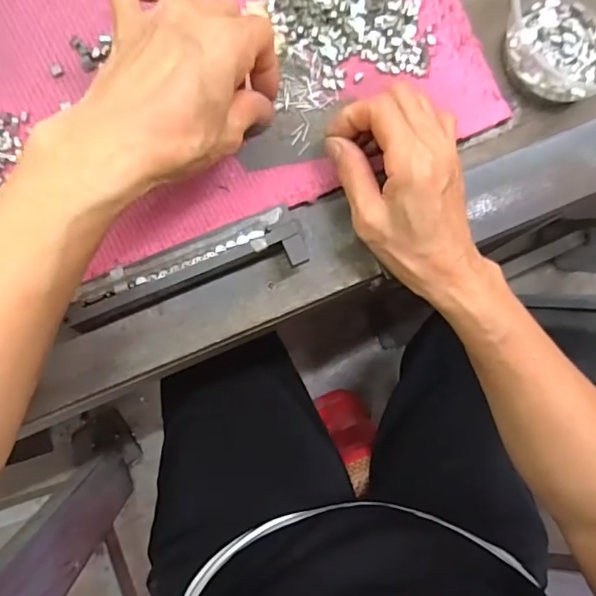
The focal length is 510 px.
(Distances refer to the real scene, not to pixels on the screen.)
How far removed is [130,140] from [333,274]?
0.157 m

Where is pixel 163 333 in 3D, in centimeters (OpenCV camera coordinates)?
(-8.7, 2.5, 33.8)

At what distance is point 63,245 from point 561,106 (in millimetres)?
347

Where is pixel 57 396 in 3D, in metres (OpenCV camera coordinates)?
(-0.152, 0.065, 0.325)

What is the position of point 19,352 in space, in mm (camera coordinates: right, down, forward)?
(-123, 26, 232)

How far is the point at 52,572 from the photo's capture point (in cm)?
66.0

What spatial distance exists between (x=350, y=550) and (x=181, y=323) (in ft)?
0.707

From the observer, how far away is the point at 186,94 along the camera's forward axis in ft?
0.839

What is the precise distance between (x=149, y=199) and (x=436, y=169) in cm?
17.6

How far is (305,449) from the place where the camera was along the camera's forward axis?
0.543 metres

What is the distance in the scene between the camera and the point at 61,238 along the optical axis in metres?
0.230

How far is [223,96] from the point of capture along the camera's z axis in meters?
0.267

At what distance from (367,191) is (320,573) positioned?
0.260m

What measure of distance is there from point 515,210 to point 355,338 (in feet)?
2.381

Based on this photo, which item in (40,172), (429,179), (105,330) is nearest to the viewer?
(40,172)

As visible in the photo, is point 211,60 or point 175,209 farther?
point 175,209

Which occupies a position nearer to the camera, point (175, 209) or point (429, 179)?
point (429, 179)

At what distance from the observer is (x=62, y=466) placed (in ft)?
3.168

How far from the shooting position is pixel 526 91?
378 mm

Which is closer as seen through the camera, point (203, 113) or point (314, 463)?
point (203, 113)

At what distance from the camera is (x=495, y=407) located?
344 mm

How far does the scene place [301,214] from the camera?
35.8 centimetres

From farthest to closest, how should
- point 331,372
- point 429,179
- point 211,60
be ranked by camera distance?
point 331,372 > point 429,179 > point 211,60
